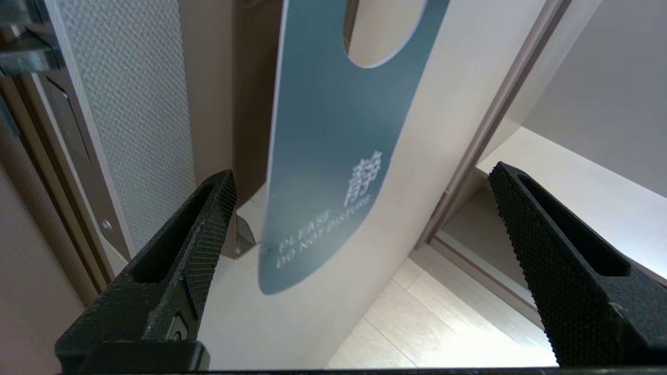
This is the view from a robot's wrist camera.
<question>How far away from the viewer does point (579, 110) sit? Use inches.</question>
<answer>37.0 inches</answer>
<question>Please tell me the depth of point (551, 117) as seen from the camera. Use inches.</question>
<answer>39.1 inches</answer>
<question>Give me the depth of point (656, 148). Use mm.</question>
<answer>870 millimetres</answer>
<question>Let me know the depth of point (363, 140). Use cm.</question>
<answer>15.2 centimetres</answer>
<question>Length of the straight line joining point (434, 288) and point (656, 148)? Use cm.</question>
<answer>69.0 centimetres</answer>
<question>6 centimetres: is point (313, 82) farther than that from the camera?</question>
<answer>Yes</answer>
